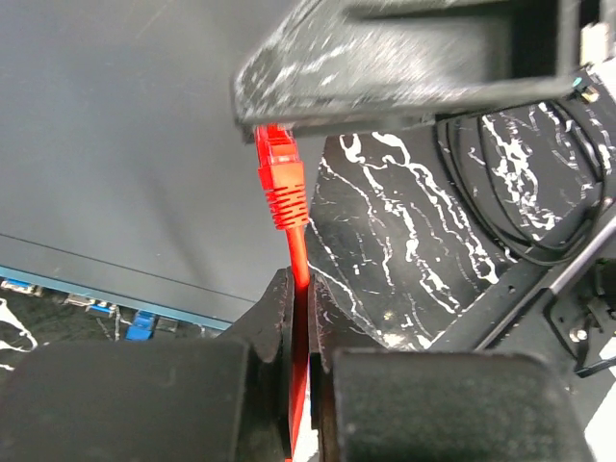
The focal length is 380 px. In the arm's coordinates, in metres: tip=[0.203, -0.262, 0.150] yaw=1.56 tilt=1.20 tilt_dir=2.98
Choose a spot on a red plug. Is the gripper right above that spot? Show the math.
Red plug: pixel (279, 178)
Going straight down, the gripper lands at: (251, 308)
Gap right in the picture ≈ -0.021 m (measured in the arm's xy plane; from this camera angle, the point appears right of the landing spot)
Gap up in the picture ≈ 0.027 m
Picture right, in the arm's axes = (cos(yaw), sin(yaw)) = (cos(1.56), sin(1.56)) = (0.011, 1.000)
Picture up, in the arm's axes = (-sin(yaw), cos(yaw)) = (-1.000, 0.011)
Move = gap right · picture right + gap up · picture up = -0.021 · (0.011, 1.000) + 0.027 · (-1.000, 0.011) = (-0.027, -0.021) m
Goal = tip + move = (0.203, -0.262) + (-0.027, -0.021) = (0.176, -0.283) m
Length of the move = √((-0.027)² + (-0.021)²) = 0.034 m
Lined up (within 0.02 m)? 0.034 ≥ 0.02, so no
